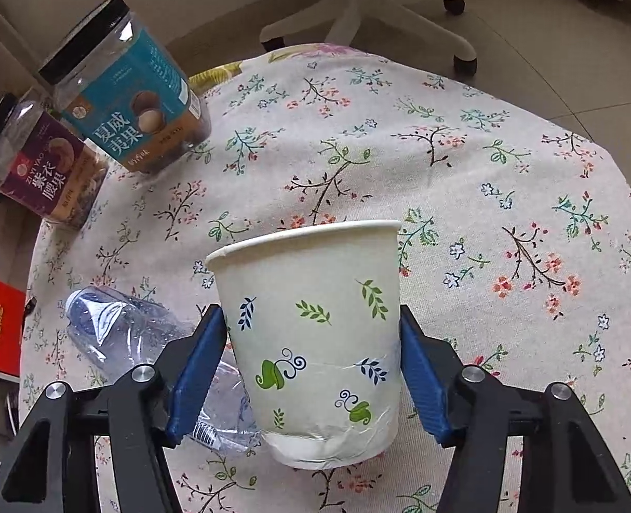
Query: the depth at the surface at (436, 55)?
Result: About 0.578 metres
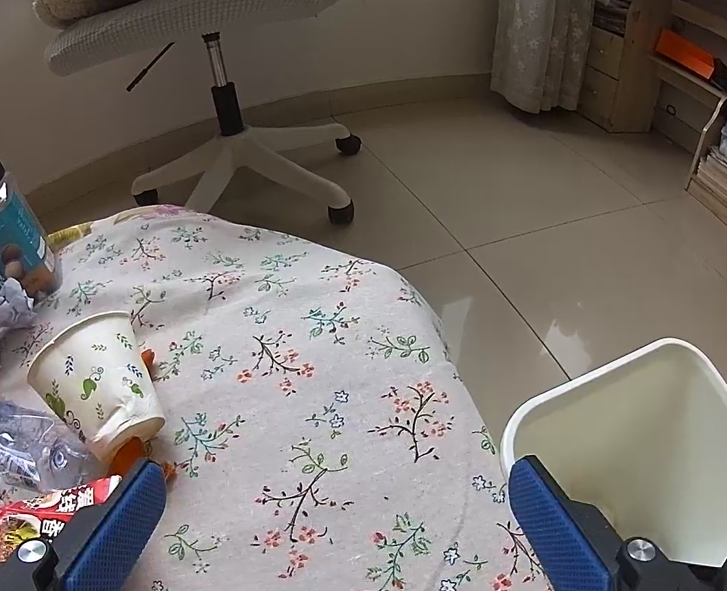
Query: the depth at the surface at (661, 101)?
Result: About 1.262 metres
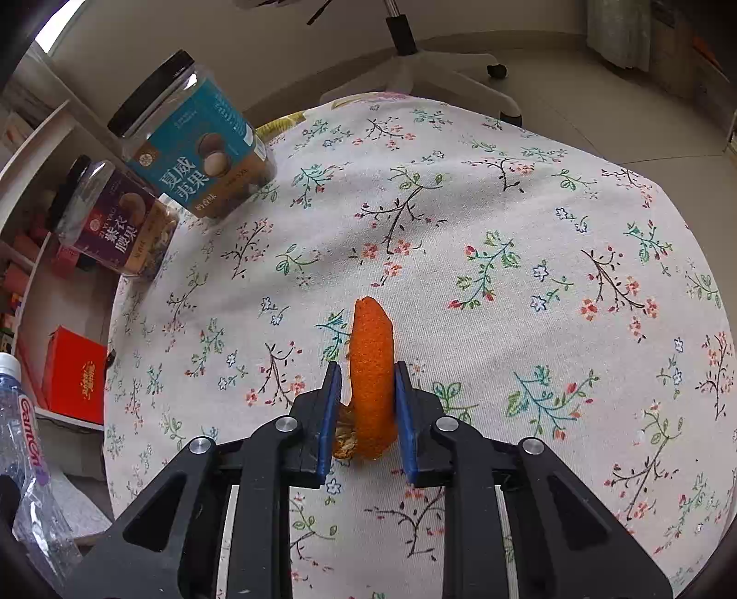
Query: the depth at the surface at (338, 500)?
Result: About 0.122 metres
